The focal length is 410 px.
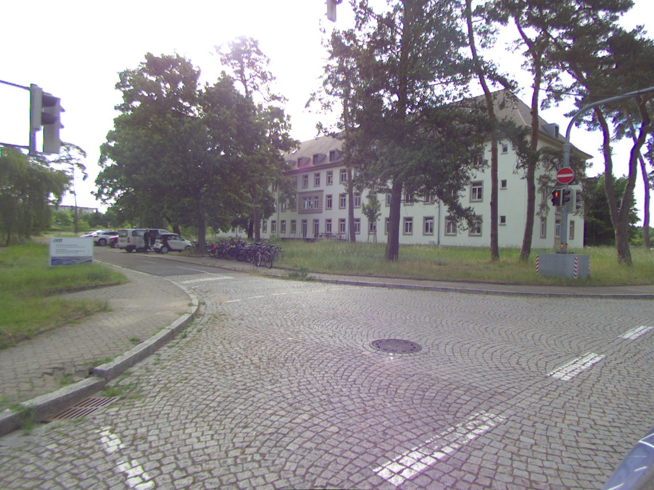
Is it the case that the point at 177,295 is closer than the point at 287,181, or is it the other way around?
the point at 177,295

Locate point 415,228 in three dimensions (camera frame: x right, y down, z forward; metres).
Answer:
(10.63, -1.89, 48.61)

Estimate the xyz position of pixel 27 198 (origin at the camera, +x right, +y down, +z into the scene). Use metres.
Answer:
(-21.24, -3.17, 28.68)

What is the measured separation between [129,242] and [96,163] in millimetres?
24004

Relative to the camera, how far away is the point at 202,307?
906 cm

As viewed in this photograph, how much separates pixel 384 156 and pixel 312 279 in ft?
16.1

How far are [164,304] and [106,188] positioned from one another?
44.0m

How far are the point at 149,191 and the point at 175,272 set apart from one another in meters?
10.0

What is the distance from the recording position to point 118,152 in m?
24.7

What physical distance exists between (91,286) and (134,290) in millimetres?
1757

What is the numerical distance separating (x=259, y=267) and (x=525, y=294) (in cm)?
1121

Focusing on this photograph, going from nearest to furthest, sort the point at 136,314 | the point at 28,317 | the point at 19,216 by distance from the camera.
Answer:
the point at 28,317 < the point at 136,314 < the point at 19,216

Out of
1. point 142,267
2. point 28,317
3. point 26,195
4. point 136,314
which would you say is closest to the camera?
point 28,317

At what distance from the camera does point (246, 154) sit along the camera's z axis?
28.6 metres

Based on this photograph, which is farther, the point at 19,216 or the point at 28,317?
the point at 19,216

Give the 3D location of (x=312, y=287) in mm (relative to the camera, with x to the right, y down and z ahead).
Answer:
(-439, 1214, 12006)

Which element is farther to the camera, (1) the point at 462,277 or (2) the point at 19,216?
(2) the point at 19,216

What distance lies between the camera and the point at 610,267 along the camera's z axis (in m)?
18.8

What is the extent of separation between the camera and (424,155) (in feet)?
49.3

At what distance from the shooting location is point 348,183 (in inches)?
754

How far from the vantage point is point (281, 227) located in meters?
69.9

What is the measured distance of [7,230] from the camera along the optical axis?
1149 inches

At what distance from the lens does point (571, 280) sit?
47.5ft
